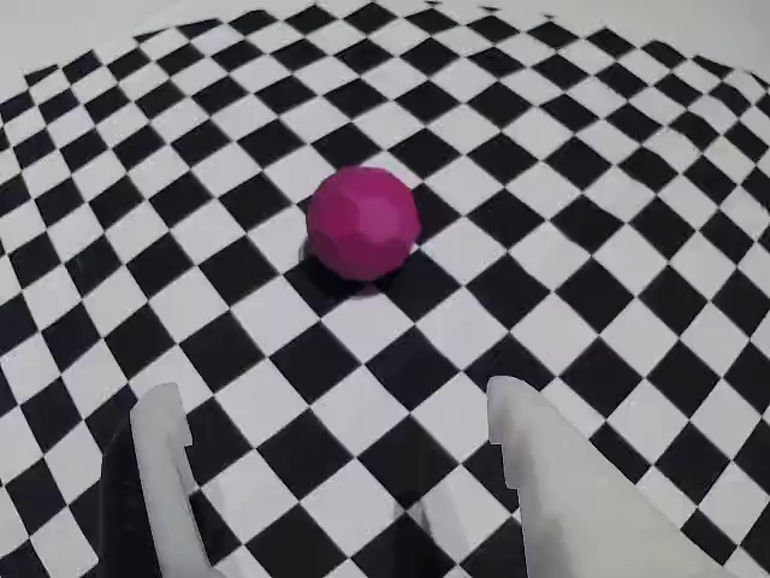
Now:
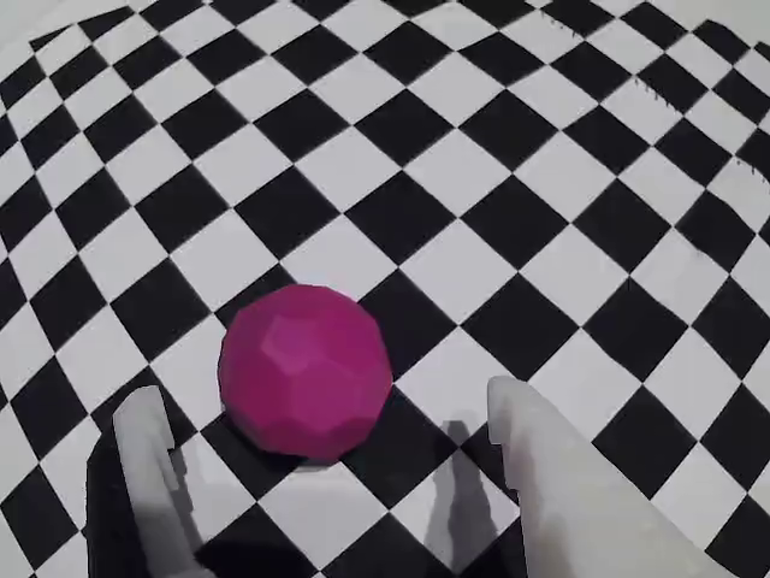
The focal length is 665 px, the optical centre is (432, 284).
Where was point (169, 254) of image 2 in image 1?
[262, 169]
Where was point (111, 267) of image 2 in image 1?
[216, 177]
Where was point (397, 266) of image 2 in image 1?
[422, 181]
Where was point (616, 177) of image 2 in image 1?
[574, 135]
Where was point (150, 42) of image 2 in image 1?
[239, 43]
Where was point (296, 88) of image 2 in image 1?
[352, 77]
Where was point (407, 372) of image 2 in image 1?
[427, 242]
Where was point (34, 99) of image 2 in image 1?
[143, 75]
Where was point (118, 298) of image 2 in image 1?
[225, 194]
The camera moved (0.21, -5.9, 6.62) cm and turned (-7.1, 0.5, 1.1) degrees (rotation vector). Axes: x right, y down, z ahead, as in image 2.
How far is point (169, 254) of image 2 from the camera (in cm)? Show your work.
Match in image 1: (262, 169)
Lens distortion: too large to triangulate
Estimated depth ≈ 15.2 cm
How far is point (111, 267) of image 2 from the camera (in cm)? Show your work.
Match in image 1: (216, 177)
Lens distortion: too large to triangulate
Estimated depth ≈ 14.9 cm
